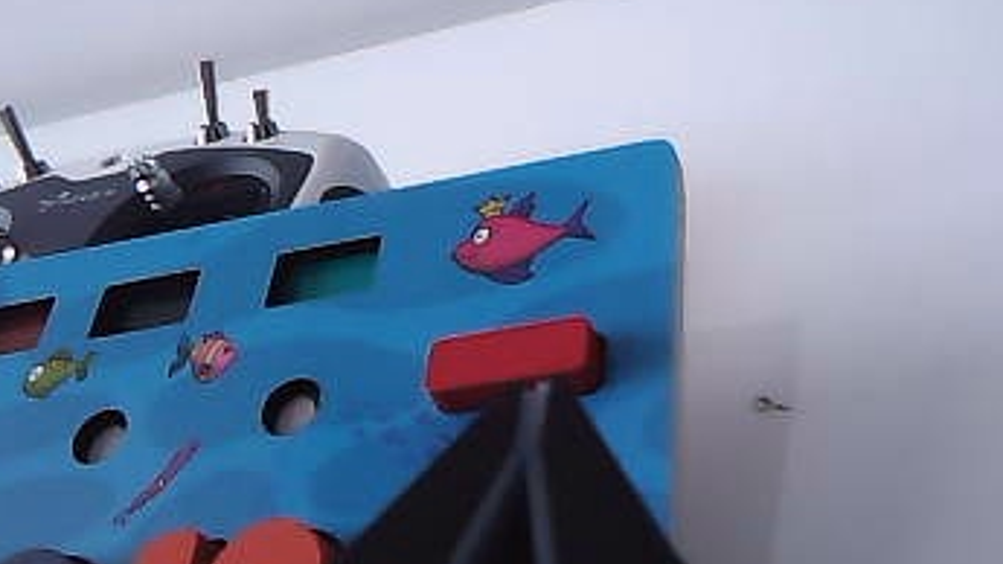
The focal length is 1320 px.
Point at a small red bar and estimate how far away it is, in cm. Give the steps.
Location: (516, 361)
Edge pixels: (427, 378), (602, 349)
Size in the image = sqrt((602 - 427)^2 + (378 - 349)^2) = 177 px
Real size ≈ 3.4 cm
Distance from the camera = focal length * real size / size in the image = 1320 * 3.4 / 177 = 25.4 cm
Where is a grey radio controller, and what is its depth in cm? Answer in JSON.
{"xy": [106, 207], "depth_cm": 36.3}
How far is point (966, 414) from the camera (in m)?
0.285
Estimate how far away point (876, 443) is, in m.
0.286
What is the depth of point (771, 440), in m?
0.296
